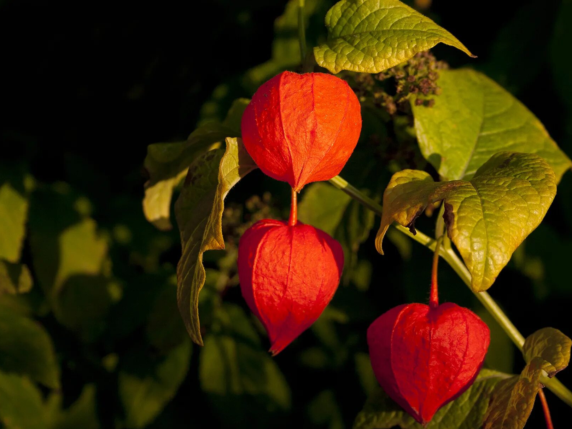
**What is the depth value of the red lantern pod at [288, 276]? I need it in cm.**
34.8 cm

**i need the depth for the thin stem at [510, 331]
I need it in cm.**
40.8 cm

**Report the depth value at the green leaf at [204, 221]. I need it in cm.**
35.9 cm

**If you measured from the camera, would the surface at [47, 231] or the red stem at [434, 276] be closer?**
The red stem at [434, 276]

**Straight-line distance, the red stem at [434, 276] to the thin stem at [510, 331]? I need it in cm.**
5.6 cm

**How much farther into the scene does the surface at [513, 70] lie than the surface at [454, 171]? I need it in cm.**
9.7 cm

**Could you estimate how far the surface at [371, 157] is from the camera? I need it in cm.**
48.8 cm

